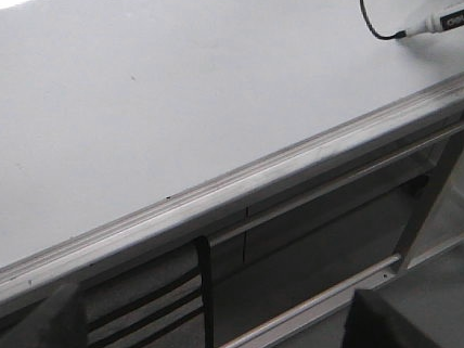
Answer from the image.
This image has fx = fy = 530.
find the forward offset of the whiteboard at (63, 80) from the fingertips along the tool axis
Approx. 0.184 meters.
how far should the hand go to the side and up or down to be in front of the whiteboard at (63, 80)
0.078 meters to the left, 0.018 meters up.
